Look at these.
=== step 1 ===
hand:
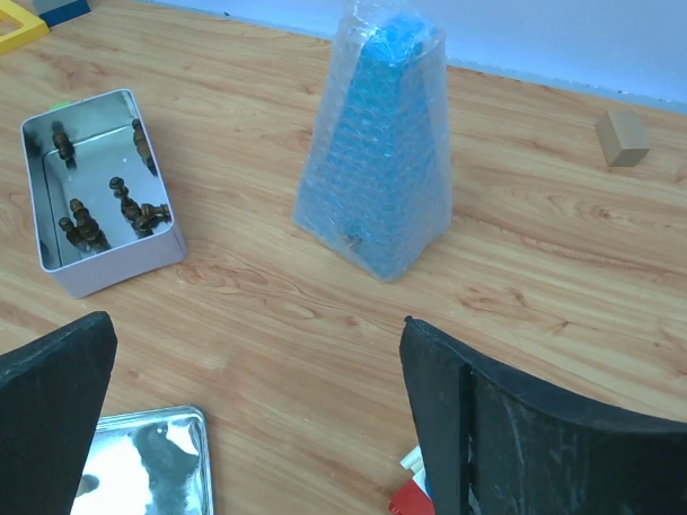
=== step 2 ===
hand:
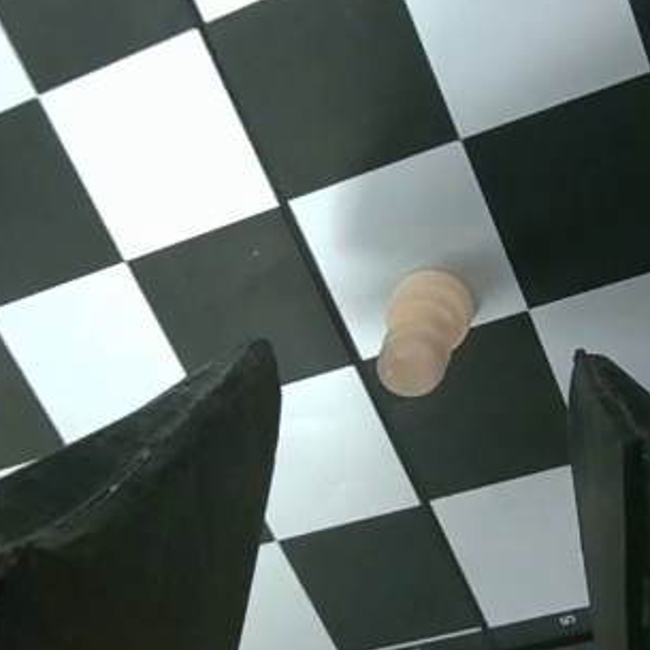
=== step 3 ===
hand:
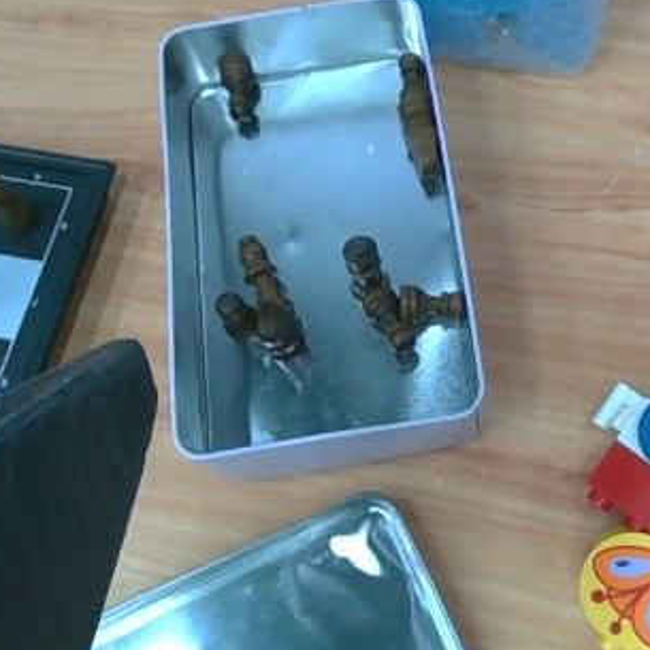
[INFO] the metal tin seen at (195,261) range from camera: 38.8 centimetres
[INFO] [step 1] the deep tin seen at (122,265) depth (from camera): 41.1 centimetres
